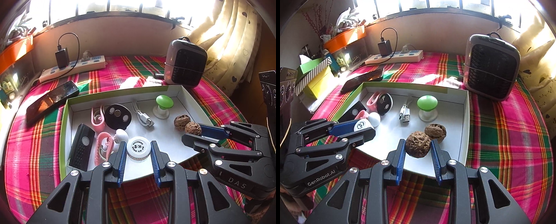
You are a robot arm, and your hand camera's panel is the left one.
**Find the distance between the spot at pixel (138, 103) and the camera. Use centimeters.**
21.2 centimeters.

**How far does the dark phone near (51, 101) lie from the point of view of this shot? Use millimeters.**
183 millimeters.

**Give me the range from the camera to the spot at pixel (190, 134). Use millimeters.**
124 millimeters.

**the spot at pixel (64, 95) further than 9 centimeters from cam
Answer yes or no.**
Yes.

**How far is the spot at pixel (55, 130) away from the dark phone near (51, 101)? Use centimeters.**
8.3 centimeters.

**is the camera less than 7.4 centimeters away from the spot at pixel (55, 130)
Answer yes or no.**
No.

